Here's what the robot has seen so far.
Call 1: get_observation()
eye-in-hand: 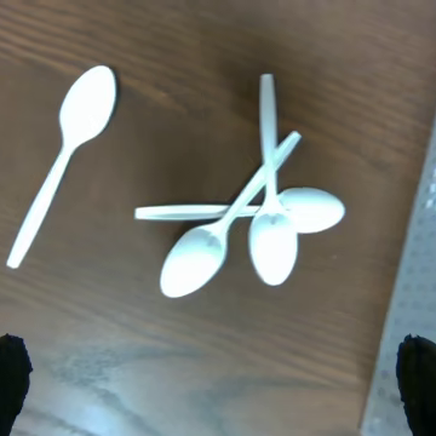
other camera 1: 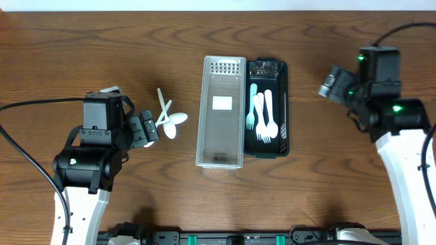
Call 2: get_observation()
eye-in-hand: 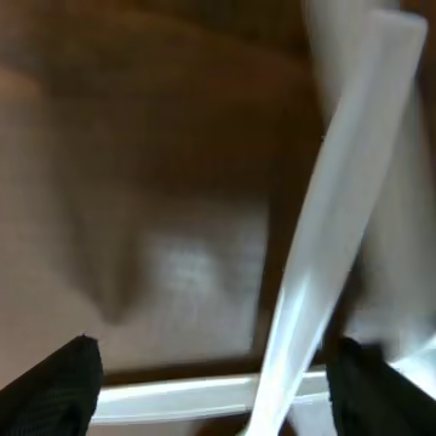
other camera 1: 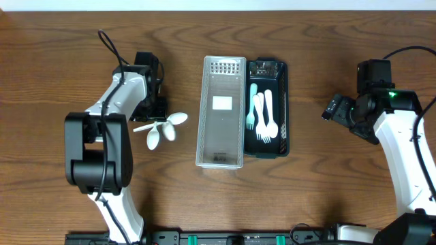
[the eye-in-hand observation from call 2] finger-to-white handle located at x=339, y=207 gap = 4.8 cm.
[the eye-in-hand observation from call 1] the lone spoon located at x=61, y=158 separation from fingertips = 25.7 cm.
